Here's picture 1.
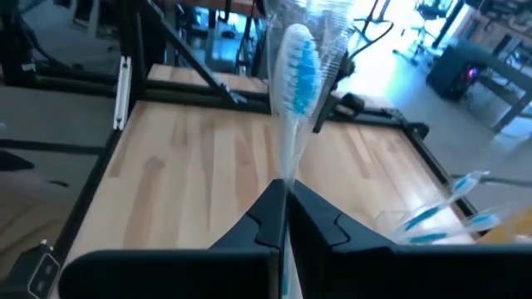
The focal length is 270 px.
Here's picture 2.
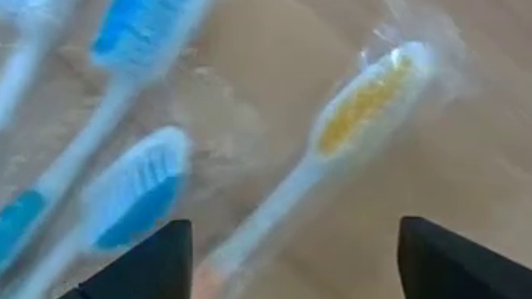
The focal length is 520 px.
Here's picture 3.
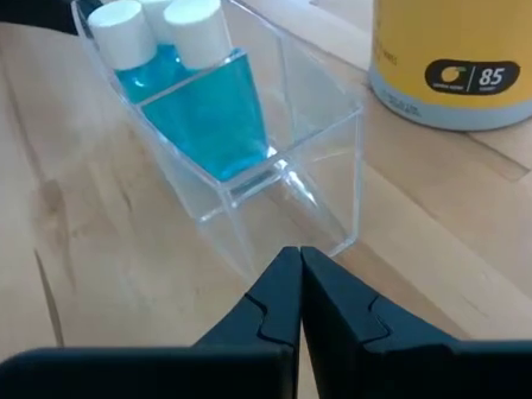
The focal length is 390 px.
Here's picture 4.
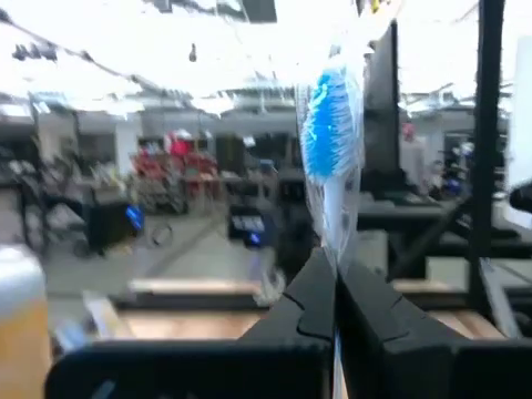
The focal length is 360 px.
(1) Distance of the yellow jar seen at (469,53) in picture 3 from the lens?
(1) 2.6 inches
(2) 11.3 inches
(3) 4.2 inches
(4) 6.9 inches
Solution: 4
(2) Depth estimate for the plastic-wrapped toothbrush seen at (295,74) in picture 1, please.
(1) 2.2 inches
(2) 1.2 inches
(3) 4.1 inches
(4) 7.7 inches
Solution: 3
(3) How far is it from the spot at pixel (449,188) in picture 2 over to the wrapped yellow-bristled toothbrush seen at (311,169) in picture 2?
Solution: 1.2 inches
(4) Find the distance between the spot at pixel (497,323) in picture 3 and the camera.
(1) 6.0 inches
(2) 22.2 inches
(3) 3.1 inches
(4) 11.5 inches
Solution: 1
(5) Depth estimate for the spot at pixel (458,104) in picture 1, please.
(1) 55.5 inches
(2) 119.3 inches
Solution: 2
